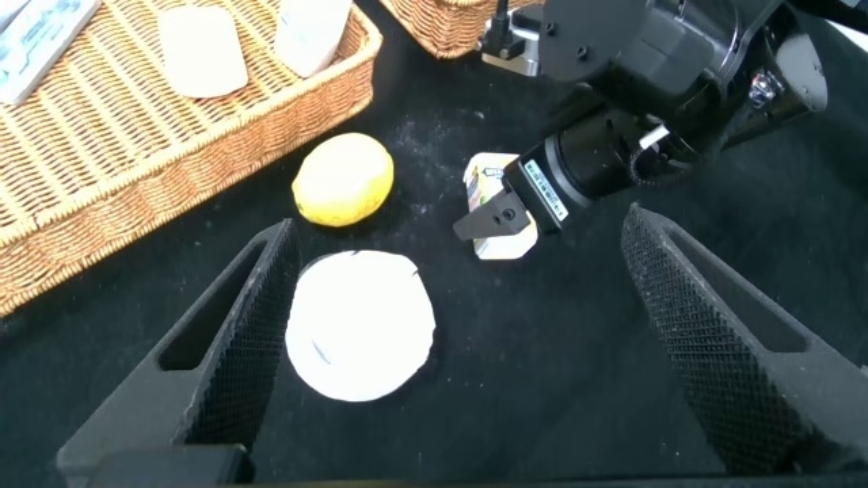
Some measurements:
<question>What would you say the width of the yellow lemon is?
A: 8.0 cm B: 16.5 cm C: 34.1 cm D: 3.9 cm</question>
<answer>A: 8.0 cm</answer>
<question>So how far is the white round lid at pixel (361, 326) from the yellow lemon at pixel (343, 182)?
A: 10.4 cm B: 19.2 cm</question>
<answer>A: 10.4 cm</answer>
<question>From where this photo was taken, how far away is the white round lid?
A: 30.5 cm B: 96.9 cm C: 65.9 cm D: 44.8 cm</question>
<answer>A: 30.5 cm</answer>
